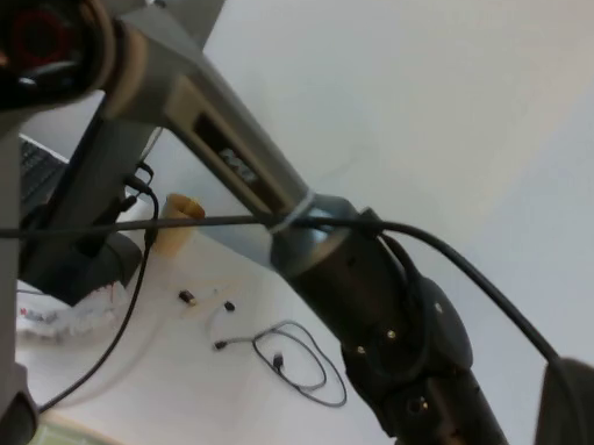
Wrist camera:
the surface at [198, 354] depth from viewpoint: 91.8cm.
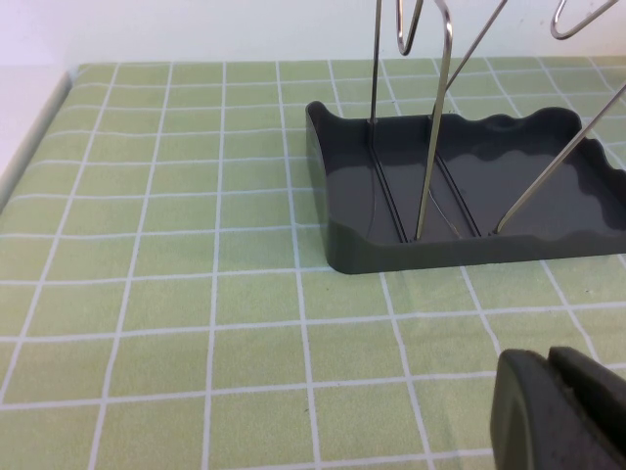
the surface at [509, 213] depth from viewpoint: 36.2cm.
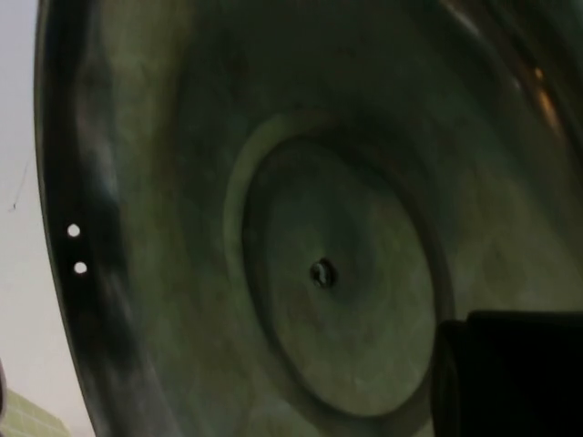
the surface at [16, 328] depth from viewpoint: 78.9cm.
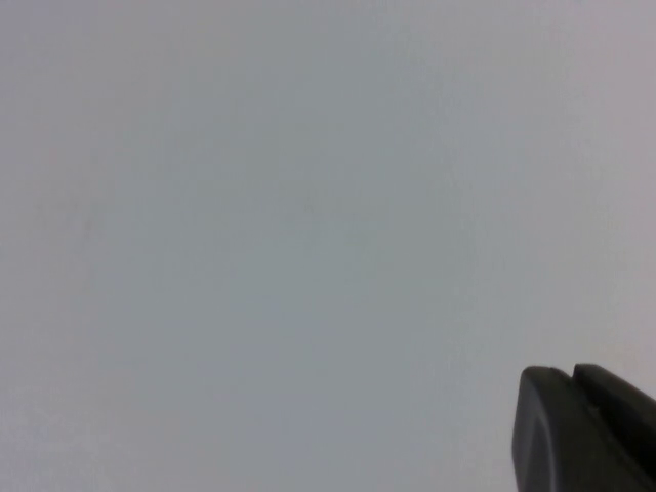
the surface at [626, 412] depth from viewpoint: 9.3cm.
